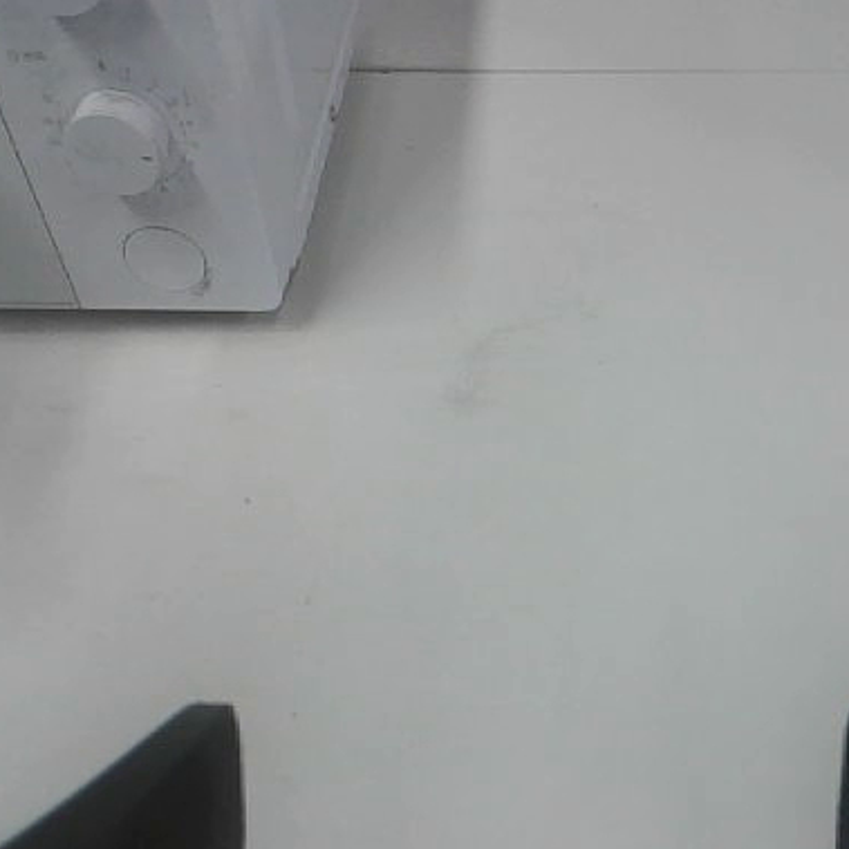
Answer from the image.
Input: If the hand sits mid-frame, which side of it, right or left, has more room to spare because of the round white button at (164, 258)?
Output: right
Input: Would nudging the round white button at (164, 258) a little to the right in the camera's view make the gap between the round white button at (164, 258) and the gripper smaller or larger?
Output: smaller
